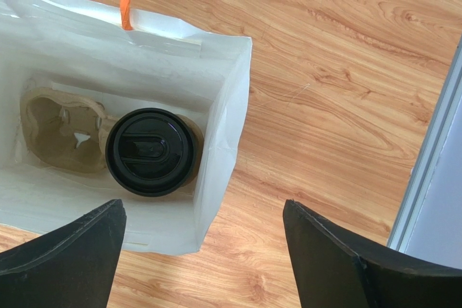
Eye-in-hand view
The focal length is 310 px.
Work out how far left or right the takeout coffee at [151, 151] is from the claw. Measure in metres. left 0.051 meters
Do I correct left or right to get aligned with the brown pulp carrier at [57, 126]? left
depth from camera for the takeout coffee at [151, 151]
Measure in metres. 0.296 meters
